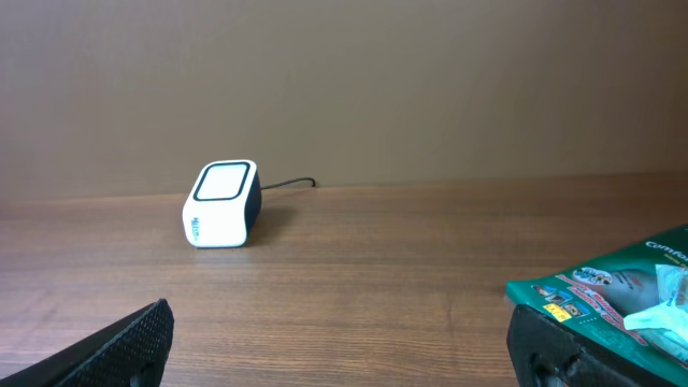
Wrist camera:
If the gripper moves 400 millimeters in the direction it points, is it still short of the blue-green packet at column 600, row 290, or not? No.
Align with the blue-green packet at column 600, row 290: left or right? Right.
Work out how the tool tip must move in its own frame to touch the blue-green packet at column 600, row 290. Right 249 millimeters / down 153 millimeters / forward 193 millimeters.
